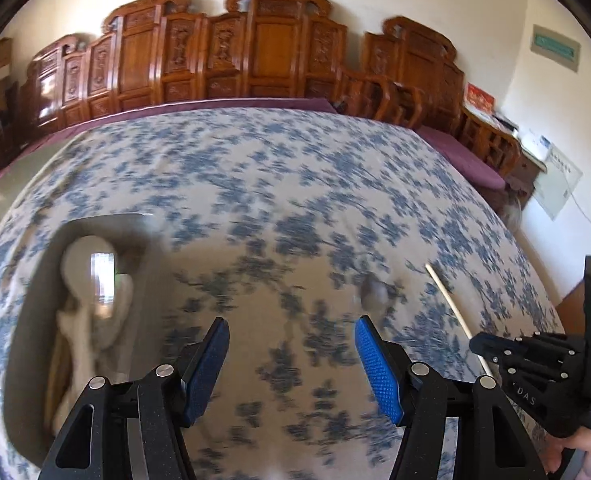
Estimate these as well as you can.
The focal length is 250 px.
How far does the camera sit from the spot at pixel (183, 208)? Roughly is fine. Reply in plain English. From the viewpoint of this photo, the spot at pixel (183, 208) is 0.27 meters away.
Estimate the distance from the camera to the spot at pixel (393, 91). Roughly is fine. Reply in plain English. The image puts the spot at pixel (393, 91) at a depth of 0.64 meters.
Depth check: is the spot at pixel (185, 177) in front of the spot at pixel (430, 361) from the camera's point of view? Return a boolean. false
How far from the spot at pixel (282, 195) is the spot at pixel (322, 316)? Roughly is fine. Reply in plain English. Going straight from the spot at pixel (322, 316) to the spot at pixel (282, 195) covers 0.16 meters.
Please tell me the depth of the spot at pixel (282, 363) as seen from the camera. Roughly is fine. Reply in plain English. The spot at pixel (282, 363) appears at a camera distance of 0.16 meters.
